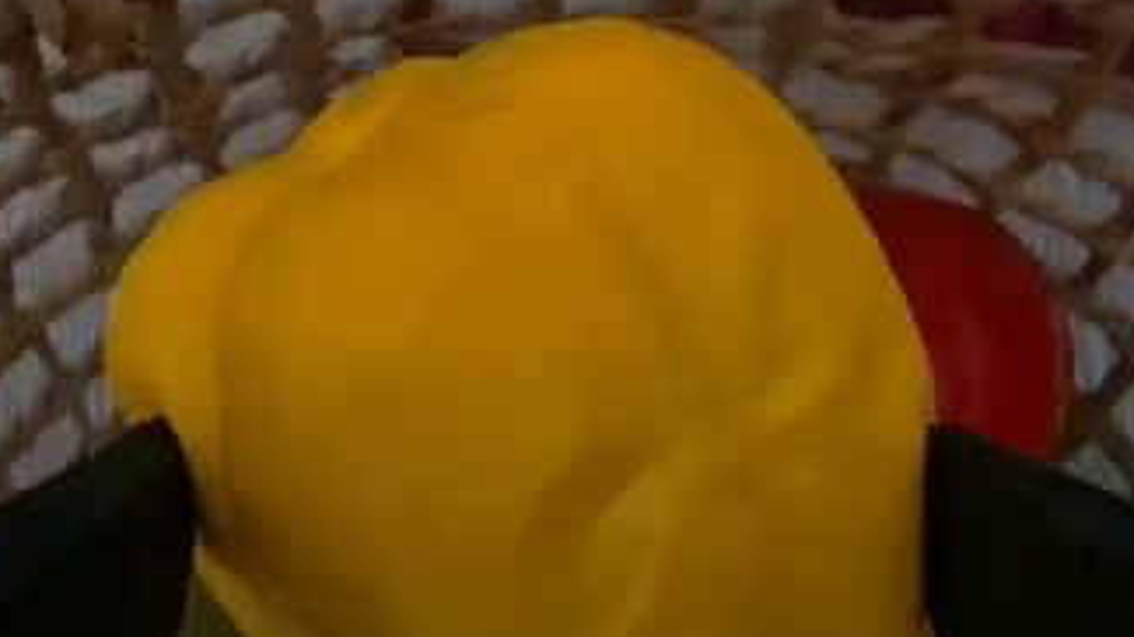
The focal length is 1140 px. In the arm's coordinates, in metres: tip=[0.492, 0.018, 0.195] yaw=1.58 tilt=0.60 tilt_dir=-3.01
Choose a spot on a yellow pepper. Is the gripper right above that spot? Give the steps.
Yellow pepper: pixel (547, 407)
Where the gripper would land: (572, 486)
Error right in the picture: about -0.001 m
Error up in the picture: about 0.004 m
Picture right, in the arm's axes = (cos(yaw), sin(yaw)) = (cos(1.58), sin(1.58)) = (-0.009, 1.000)
Picture up, in the arm's axes = (-sin(yaw), cos(yaw)) = (-1.000, -0.009)
Move = error right * picture right + error up * picture up = -0.001 * (-0.009, 1.000) + 0.004 * (-1.000, -0.009) = (-0.004, -0.001) m
Goal = tip + move = (0.492, 0.018) + (-0.004, -0.001) = (0.488, 0.017) m
Length of the move = sqrt((-0.004)^2 + (-0.001)^2) = 0.004 m
Lined up (within 0.02 m)? 0.004 < 0.02, so yes
